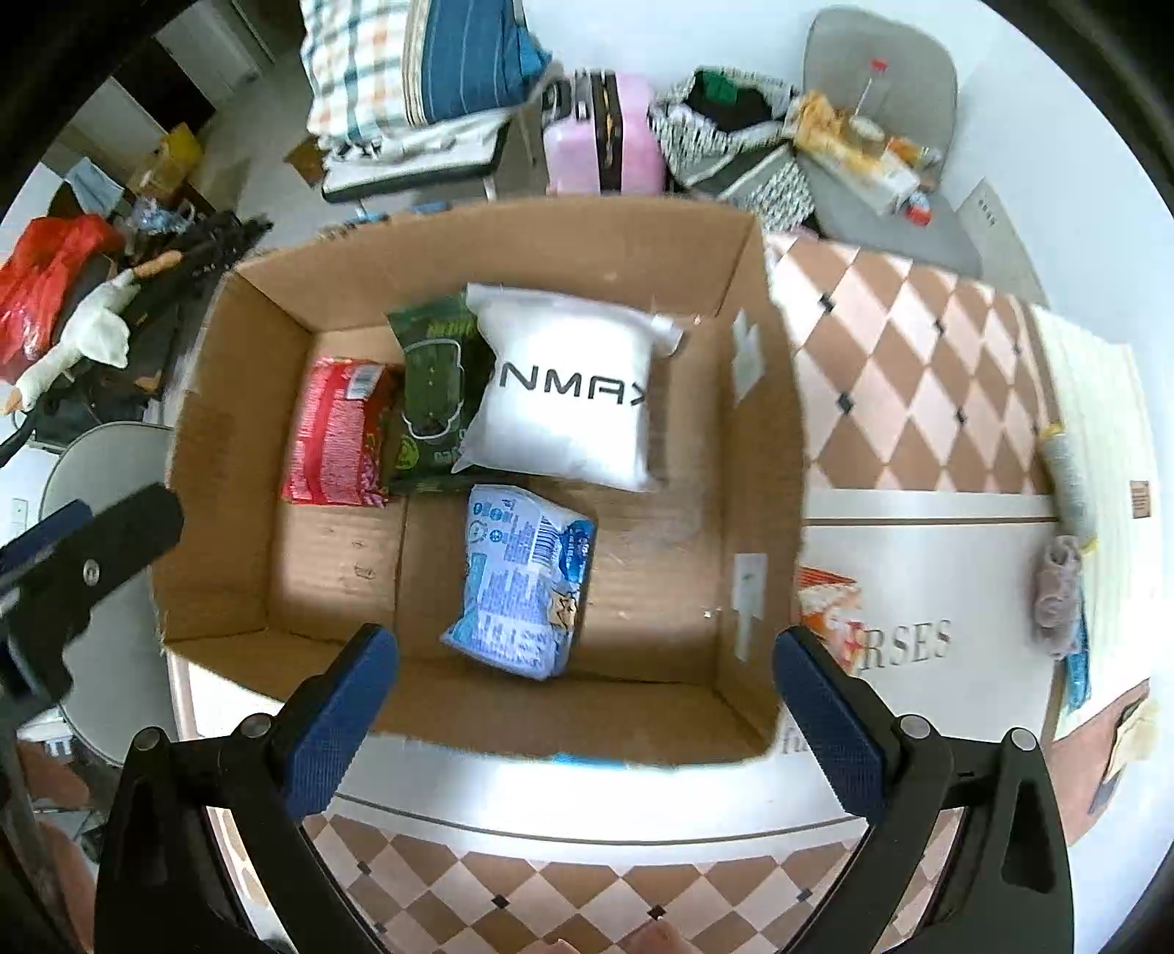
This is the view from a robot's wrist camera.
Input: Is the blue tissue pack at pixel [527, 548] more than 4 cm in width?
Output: Yes.
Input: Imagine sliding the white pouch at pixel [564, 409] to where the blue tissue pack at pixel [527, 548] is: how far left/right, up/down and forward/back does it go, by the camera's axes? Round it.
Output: Left by 2 cm; down by 7 cm; forward by 1 cm.
